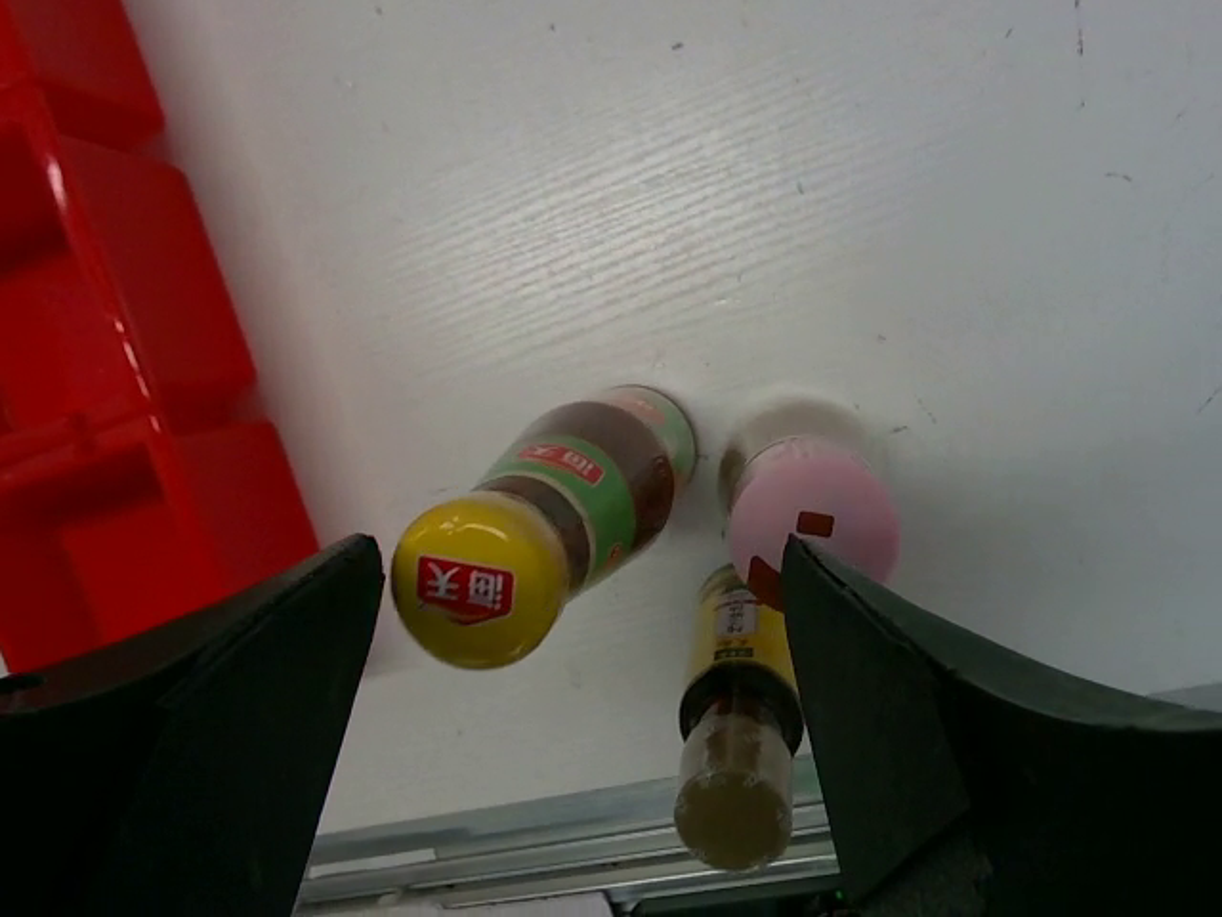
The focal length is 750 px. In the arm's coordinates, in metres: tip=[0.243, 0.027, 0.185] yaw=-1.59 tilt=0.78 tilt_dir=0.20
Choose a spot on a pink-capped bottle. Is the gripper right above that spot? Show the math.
Pink-capped bottle: at (795, 476)
Where the gripper would land: (579, 553)
Gap right in the image ≈ 0.043 m
Gap up in the image ≈ 0.008 m
Image right, in the arm's axes = (cos(yaw), sin(yaw)) = (cos(-1.59), sin(-1.59)) = (-0.019, -1.000)
Image up, in the arm's axes = (-sin(yaw), cos(yaw)) = (1.000, -0.019)
Move = gap right × image right + gap up × image up = 0.043 × (-0.019, -1.000) + 0.008 × (1.000, -0.019) = (0.007, -0.043) m
New position = tip + move = (0.243, 0.027) + (0.007, -0.043) = (0.250, -0.016) m
Length of the move = √(0.007² + (-0.043)²) = 0.044 m
Lined up (within 0.02 m)? 0.044 ≥ 0.02, so no
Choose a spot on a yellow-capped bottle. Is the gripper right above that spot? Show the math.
Yellow-capped bottle: at (485, 572)
Where the gripper would land: (579, 553)
Gap right in the image ≈ -0.014 m
Gap up in the image ≈ 0.000 m
Image right, in the arm's axes = (cos(yaw), sin(yaw)) = (cos(-1.59), sin(-1.59)) = (-0.019, -1.000)
Image up, in the arm's axes = (-sin(yaw), cos(yaw)) = (1.000, -0.019)
Move = gap right × image right + gap up × image up = -0.014 × (-0.019, -1.000) + 0.000 × (1.000, -0.019) = (0.000, 0.014) m
New position = tip + move = (0.243, 0.027) + (0.000, 0.014) = (0.243, 0.041) m
Length of the move = √(0.000² + 0.014²) = 0.014 m
Lined up (within 0.02 m)? 0.014 < 0.02, so yes
